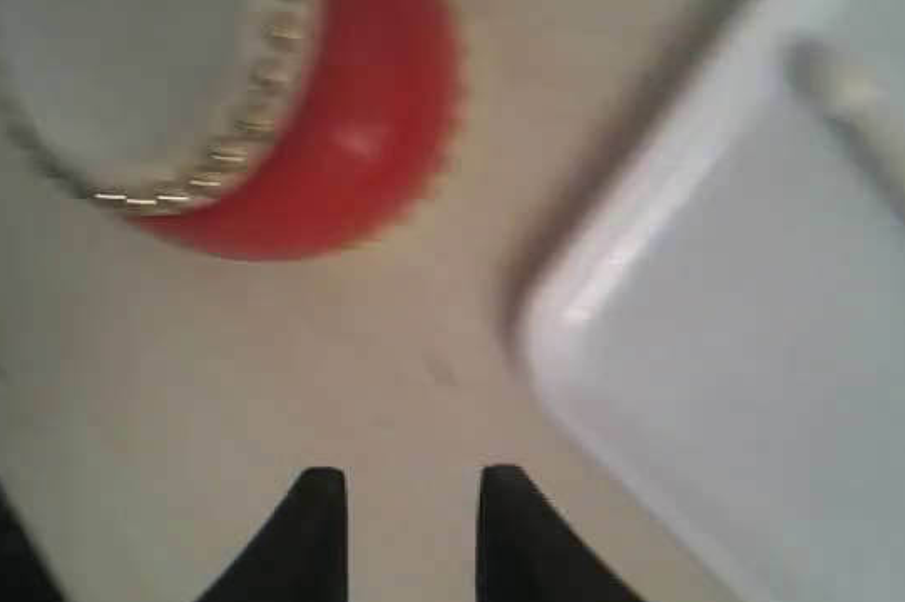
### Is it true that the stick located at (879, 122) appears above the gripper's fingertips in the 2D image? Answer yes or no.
Yes.

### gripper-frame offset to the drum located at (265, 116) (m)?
left 0.036, up 0.044 and forward 0.116

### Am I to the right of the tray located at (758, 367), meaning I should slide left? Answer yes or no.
No.

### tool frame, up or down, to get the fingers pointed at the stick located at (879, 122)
up

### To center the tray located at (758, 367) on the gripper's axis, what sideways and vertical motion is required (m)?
right 0.104 and down 0.030

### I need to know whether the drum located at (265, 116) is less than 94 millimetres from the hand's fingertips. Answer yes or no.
No.

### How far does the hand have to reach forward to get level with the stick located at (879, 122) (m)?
0.133

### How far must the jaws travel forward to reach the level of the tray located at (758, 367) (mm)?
120

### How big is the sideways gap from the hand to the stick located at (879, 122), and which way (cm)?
right 13.2

